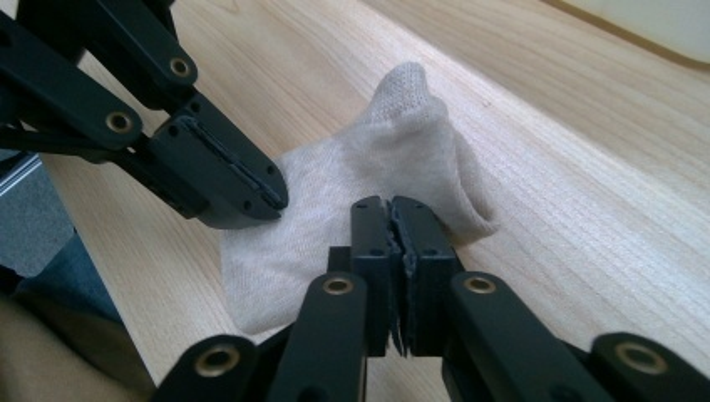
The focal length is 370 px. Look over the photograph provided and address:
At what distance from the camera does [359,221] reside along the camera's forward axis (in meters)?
0.081

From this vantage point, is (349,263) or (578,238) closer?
(349,263)

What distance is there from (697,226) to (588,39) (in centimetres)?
7.9

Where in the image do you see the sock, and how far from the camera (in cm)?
(369, 191), 9.7 cm

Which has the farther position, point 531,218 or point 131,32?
point 531,218

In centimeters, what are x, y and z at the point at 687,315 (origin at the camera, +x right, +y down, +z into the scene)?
(9.5, 3.3, 10.4)

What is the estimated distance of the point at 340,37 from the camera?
171 mm

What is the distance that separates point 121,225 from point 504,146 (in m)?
0.162

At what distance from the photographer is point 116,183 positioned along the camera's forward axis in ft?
0.551

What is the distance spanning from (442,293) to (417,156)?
34 millimetres

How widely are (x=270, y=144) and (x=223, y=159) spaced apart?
2.21 inches

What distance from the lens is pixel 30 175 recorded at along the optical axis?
111.5 cm

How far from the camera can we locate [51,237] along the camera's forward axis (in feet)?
3.321

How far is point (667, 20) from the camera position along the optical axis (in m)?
0.122

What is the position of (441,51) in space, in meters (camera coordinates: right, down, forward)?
(0.037, -0.064, 0.155)

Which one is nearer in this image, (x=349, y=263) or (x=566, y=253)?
(x=349, y=263)

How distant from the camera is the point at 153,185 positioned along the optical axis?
97 mm

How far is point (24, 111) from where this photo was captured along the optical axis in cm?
8.0
